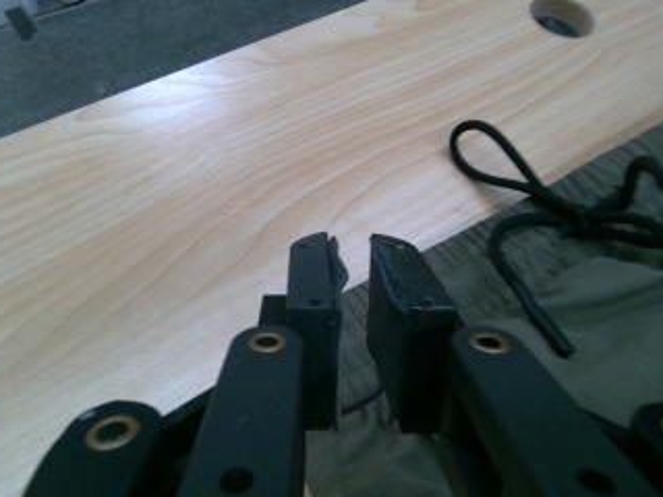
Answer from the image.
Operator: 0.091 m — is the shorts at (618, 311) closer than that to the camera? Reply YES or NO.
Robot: NO.
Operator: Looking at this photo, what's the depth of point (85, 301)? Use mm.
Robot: I'd say 207 mm.
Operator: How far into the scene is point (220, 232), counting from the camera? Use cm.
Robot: Roughly 23.1 cm.
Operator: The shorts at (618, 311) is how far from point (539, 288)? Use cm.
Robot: I get 3.5 cm.
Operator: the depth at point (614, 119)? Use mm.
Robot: It's 300 mm away.
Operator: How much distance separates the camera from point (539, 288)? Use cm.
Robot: Depth: 22.9 cm.
